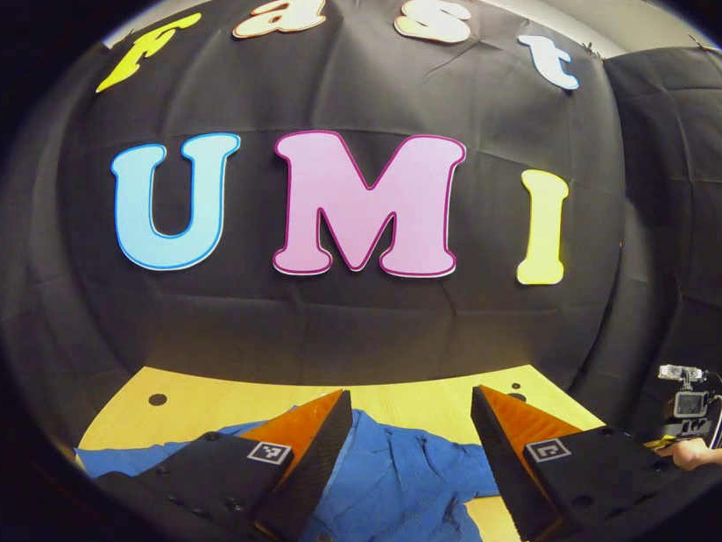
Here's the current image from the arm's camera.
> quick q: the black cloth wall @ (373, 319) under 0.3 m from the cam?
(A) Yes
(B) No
(B) No
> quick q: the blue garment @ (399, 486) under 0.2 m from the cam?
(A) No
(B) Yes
(A) No
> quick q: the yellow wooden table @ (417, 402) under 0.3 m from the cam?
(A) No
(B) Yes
(A) No
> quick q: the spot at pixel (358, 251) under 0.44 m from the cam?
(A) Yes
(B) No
(B) No
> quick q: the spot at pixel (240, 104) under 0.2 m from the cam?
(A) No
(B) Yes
(A) No
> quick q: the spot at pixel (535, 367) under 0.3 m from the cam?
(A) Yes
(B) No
(B) No
